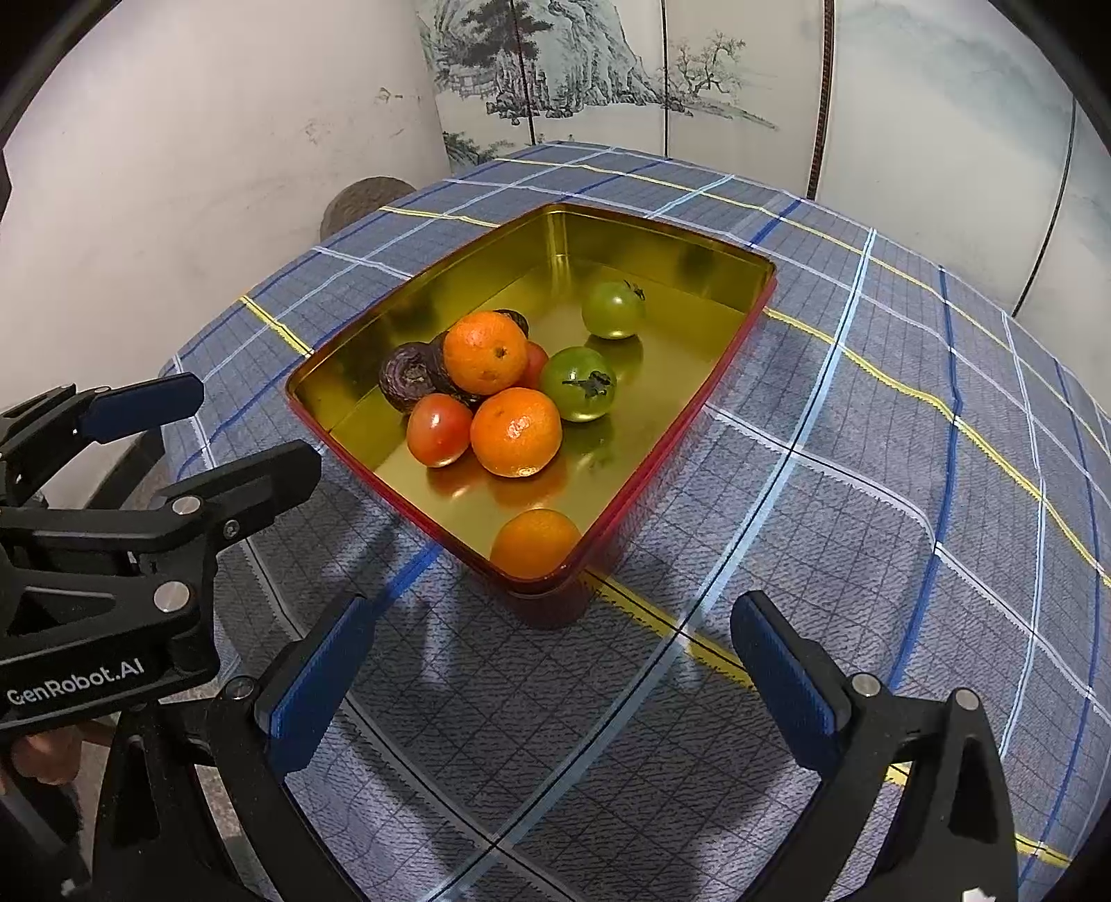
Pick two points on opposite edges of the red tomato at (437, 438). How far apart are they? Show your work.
Real size ≈ 3.4 cm
Endpoints: (434, 469), (442, 394)
Size in pixels = √((442 − 434)² + (469 − 394)²) = 75 px
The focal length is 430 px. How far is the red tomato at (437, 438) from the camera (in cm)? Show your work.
Depth = focal length × real size ÷ size in pixels = 430 × 3.4 ÷ 75 = 19.5 cm
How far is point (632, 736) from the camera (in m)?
0.13
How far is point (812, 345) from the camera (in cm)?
23.4
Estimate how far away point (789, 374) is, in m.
0.22
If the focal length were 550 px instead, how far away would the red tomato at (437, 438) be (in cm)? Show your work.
Depth = focal length × real size ÷ size in pixels = 550 × 3.4 ÷ 75 = 24.9 cm
